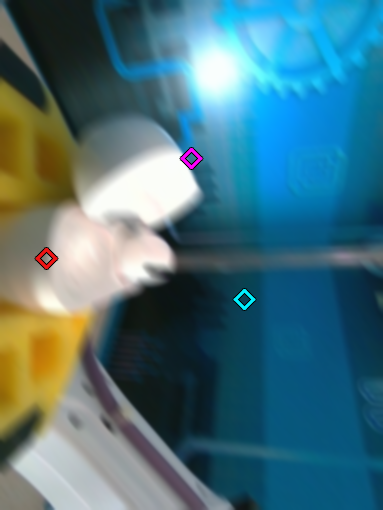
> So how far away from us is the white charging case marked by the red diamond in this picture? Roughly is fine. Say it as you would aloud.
Five centimetres.
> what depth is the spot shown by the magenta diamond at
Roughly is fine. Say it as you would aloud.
Seventy-four centimetres.
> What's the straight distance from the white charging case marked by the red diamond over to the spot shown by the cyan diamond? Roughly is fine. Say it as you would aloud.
Eighty-six centimetres.
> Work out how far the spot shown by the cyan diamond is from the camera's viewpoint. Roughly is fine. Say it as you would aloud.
Eighty-eight centimetres.
